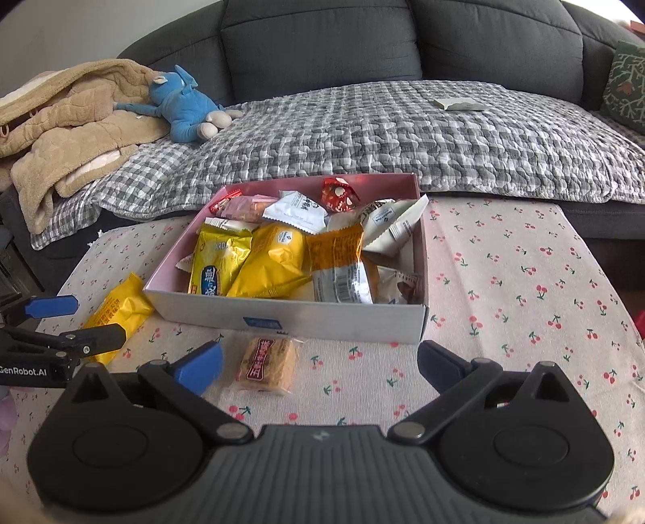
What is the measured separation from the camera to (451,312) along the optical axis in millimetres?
236

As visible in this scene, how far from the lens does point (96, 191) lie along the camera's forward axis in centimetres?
52.4

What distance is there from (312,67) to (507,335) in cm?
80.1

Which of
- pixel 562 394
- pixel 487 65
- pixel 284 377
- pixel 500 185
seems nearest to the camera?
pixel 562 394

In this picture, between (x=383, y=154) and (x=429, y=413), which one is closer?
(x=429, y=413)

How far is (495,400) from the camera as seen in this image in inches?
2.88

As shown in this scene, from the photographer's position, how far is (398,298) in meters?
0.220

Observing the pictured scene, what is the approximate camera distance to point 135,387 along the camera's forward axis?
0.248 feet

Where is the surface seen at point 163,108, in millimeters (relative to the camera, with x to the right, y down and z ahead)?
(-428, -452, 646)

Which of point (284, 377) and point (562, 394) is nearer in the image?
point (562, 394)

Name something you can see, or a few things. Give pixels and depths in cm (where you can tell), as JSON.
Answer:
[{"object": "orange-and-silver packet", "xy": [343, 262], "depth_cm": 22.6}, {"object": "blue plush toy", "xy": [186, 109], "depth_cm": 62.0}, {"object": "tan blanket", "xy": [69, 121]}]

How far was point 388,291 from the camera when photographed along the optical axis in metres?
0.229

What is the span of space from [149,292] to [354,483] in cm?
26.9

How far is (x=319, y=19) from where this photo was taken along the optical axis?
0.619m

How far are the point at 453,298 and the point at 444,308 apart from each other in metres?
0.013

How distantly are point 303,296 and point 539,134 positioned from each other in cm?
42.3

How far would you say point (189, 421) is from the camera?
6.0 cm

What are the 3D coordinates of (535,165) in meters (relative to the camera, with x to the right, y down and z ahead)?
(0.297, -0.149, 0.315)
